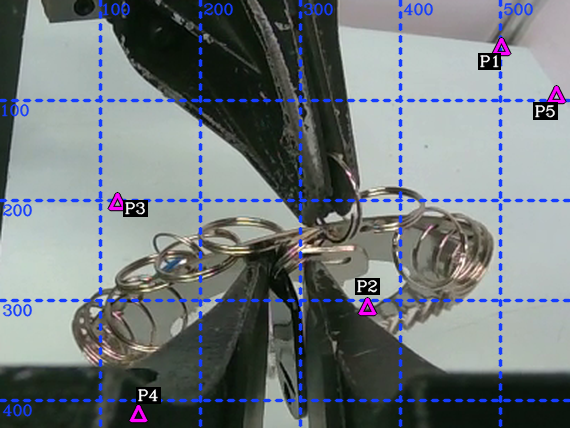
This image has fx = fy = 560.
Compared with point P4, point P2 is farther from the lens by 17.5 inches.
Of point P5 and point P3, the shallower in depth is point P3.
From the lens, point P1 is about 32.4 inches away.
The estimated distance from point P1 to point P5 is 4.4 inches.
